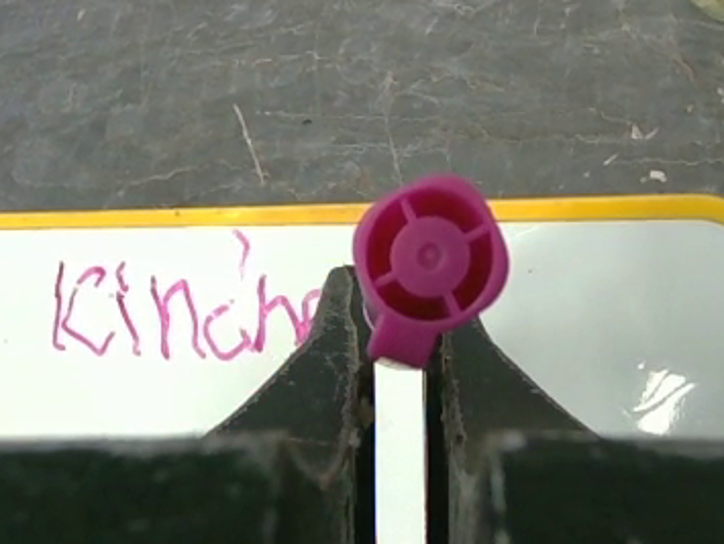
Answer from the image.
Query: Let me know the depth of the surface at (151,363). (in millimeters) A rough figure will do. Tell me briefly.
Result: About 272 millimetres.
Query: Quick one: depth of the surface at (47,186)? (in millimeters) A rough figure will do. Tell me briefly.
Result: Roughly 525 millimetres from the viewpoint.
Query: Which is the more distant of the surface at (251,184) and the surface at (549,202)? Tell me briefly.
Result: The surface at (251,184) lies farther out.
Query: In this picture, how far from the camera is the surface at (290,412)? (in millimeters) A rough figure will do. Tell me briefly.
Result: Looks like 93 millimetres.
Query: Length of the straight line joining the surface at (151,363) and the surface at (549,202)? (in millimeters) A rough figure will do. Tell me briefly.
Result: Somewhere around 145 millimetres.
